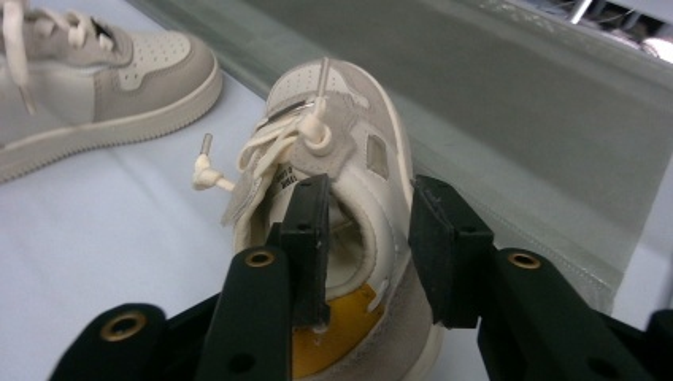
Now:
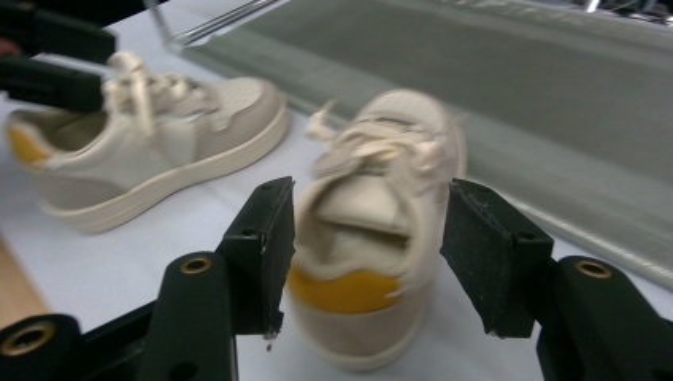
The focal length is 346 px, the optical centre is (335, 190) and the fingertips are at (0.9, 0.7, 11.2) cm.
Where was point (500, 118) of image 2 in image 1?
[450, 119]
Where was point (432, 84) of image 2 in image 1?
[389, 71]
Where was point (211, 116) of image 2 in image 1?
[119, 72]
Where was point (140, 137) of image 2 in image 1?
[10, 84]
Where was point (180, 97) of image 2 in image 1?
[80, 43]
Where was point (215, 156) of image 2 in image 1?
[123, 118]
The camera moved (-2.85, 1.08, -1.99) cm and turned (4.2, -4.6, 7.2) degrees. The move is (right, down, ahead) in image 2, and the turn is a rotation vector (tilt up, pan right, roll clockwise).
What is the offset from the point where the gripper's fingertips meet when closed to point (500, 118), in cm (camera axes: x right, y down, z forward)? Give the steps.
Same point in image 1: (450, 119)
Lens distortion: small
With the camera's turn undone = (450, 119) rotated by (-4.2, 4.6, -7.2) degrees = (471, 128)
Shift in x = 471 - 500 = -29 px
Pixels from centre = 471 - 335 = 136 px
Depth = (focal length * move right - pixels from centre * move ahead) / shift = (346 * (-2.85) - 136 * (-1.99)) / (-29) = (-986.1 - (-270.64)) / (-29) = -715.46 / (-29) = 24.7 cm
Right of the camera = (x - centre x) * depth / focal length = (500 - 335) * 24.7 / 346 = 11.8 cm
Down from the camera = (y - centre y) * depth / focal length = (118 - 190) * 24.7 / 346 = -5.1 cm
Offset = (right, down, depth) - fingertips = (11.8, -5.1, 24.7) - (0.9, 0.7, 11.2) = (10.9, -5.8, 13.5) cm
Would the fingertips close on that exact spot? no
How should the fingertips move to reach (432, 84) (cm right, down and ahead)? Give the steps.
Same point in image 1: (389, 71)
Lens distortion: small
With the camera's turn undone = (389, 71) rotated by (-4.2, 4.6, -7.2) degrees = (402, 90)
Shift in x = 402 - 432 = -30 px
Pixels from centre = 402 - 335 = 67 px
Depth = (focal length * move right - pixels from centre * move ahead) / shift = (346 * (-2.85) - 67 * (-1.99)) / (-30) = (-986.1 - (-133.33)) / (-30) = -852.77 / (-30) = 28.4 cm
Right of the camera = (x - centre x) * depth / focal length = (432 - 335) * 28.4 / 346 = 8.0 cm
Down from the camera = (y - centre y) * depth / focal length = (84 - 190) * 28.4 / 346 = -8.7 cm
Offset = (right, down, depth) - fingertips = (8.0, -8.7, 28.4) - (0.9, 0.7, 11.2) = (7.1, -9.4, 17.2) cm
Would the fingertips close on that exact spot? no
